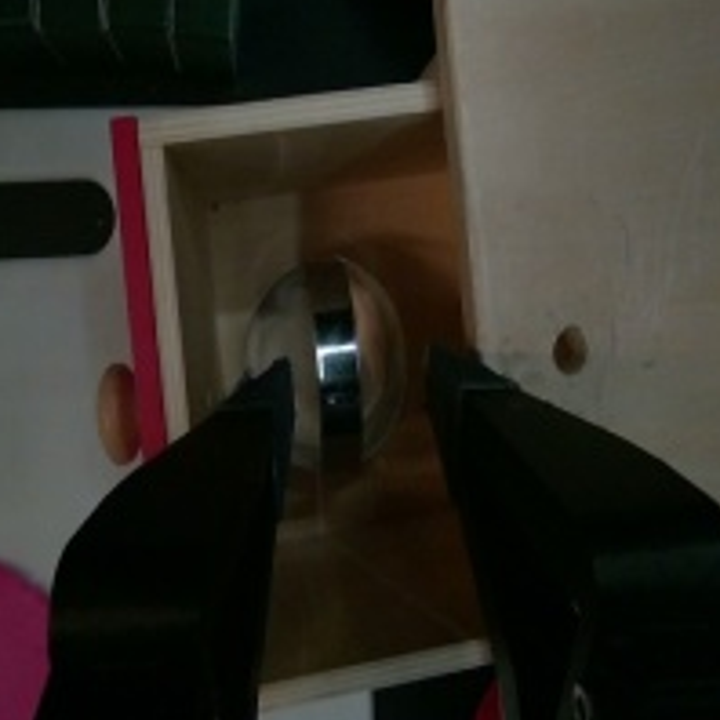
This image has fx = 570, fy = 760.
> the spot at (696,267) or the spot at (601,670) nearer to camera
The spot at (601,670).
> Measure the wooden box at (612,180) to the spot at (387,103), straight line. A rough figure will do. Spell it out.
Five centimetres.
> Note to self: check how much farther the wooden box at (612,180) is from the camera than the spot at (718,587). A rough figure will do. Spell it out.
Five centimetres.
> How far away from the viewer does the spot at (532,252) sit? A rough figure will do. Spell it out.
Thirteen centimetres.
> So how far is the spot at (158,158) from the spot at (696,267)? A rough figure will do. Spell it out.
Thirteen centimetres.
